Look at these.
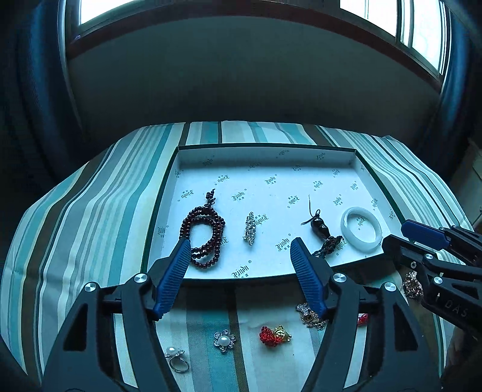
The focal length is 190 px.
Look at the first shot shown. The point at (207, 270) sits 18 centimeters from the camera.
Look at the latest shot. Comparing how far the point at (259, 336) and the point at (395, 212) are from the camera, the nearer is the point at (259, 336).
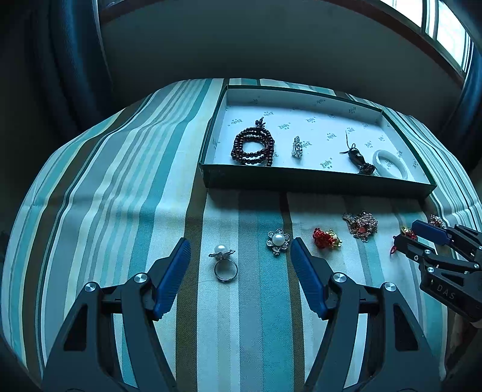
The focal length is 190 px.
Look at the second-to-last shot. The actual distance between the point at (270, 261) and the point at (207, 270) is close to 7 centimeters.
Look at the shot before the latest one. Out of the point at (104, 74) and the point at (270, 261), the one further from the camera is the point at (104, 74).
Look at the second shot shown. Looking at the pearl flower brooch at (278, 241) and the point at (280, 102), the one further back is the point at (280, 102).
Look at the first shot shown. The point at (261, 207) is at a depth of 24 centimeters.
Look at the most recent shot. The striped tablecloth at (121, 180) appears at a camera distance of 20 centimeters.
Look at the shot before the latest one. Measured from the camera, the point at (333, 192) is 26 centimeters away.
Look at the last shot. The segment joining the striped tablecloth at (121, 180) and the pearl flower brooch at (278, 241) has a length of 20 centimeters.
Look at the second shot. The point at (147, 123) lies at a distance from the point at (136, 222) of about 22 centimeters.
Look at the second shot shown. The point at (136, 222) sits 16 centimeters from the camera.
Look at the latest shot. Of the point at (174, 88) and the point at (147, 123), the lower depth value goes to the point at (147, 123).
